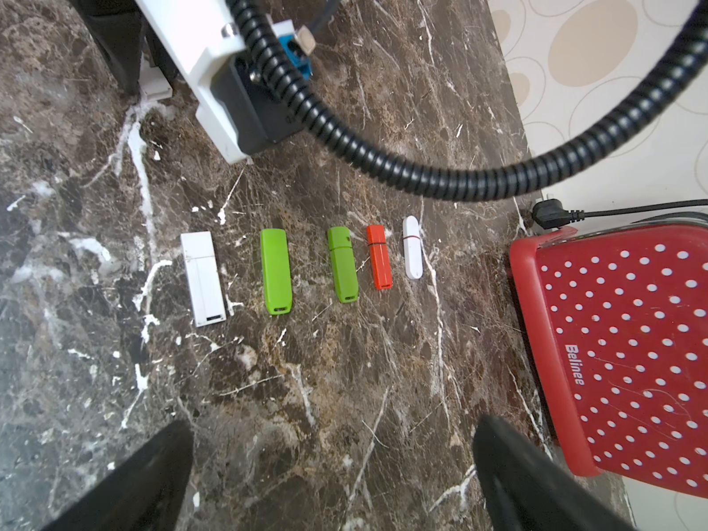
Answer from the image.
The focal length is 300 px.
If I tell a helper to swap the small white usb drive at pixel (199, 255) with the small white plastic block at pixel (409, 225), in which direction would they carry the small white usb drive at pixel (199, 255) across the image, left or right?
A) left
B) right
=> B
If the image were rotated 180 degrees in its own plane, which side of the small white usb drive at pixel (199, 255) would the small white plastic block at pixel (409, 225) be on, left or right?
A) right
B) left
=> B
